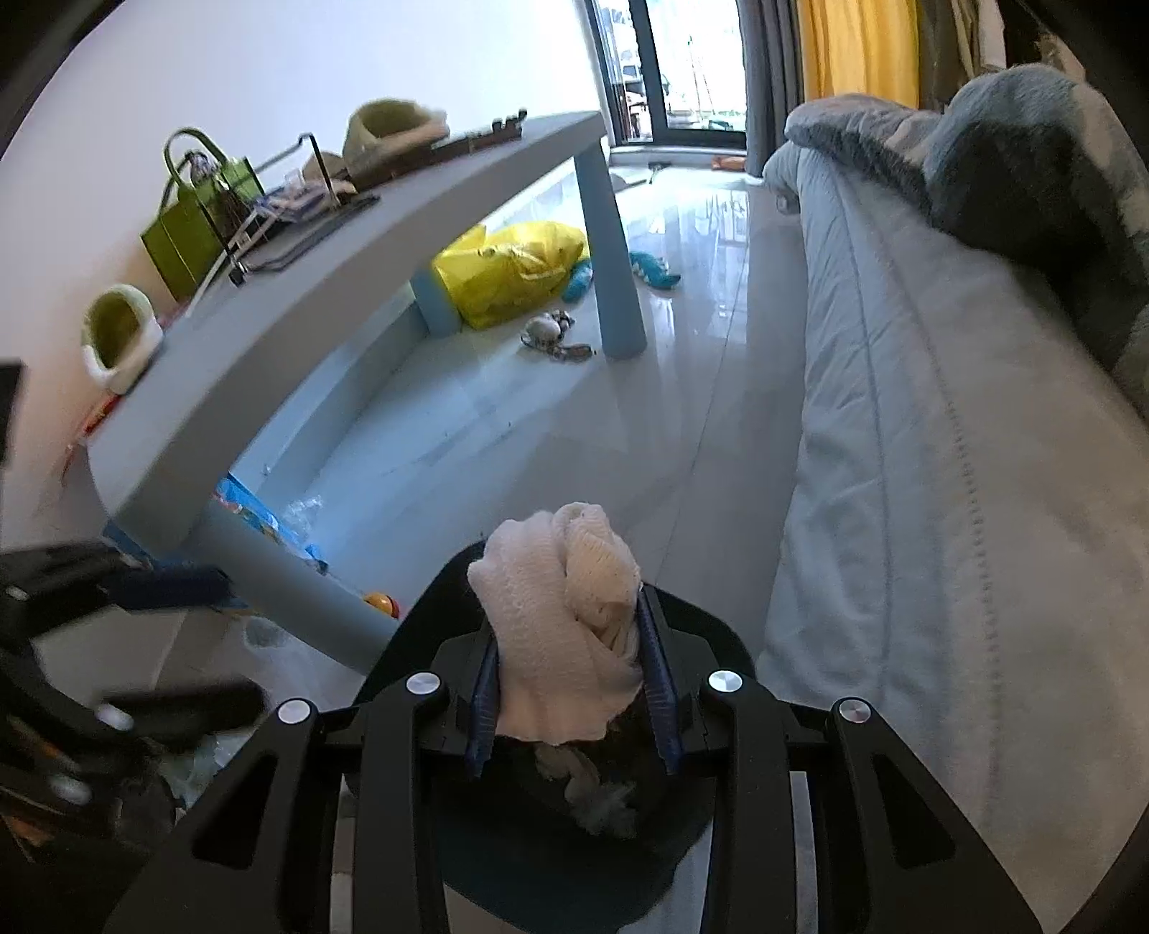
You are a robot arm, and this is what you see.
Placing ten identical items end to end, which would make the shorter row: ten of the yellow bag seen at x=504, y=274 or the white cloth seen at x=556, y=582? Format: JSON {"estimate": "the white cloth"}
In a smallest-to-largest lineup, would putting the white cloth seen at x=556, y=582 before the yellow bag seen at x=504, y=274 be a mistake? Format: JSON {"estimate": "no"}
